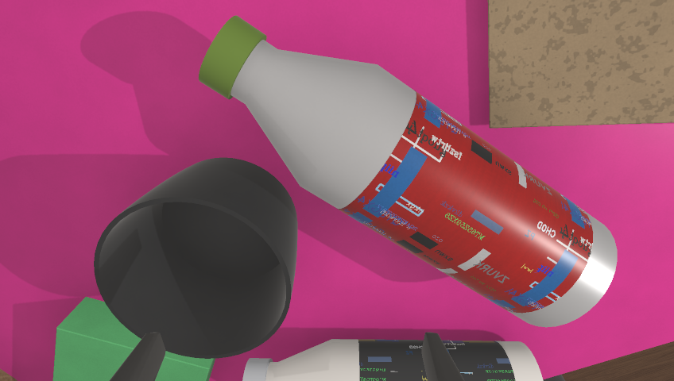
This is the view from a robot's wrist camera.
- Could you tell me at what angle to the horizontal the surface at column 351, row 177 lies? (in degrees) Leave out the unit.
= 12
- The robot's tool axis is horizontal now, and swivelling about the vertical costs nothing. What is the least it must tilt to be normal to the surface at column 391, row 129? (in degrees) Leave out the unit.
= 57
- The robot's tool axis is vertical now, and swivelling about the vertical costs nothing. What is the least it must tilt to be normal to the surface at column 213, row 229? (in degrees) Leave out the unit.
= 0
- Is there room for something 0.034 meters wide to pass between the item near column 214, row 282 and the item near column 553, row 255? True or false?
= False.
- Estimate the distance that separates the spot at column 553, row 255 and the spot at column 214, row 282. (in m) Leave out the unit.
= 0.176
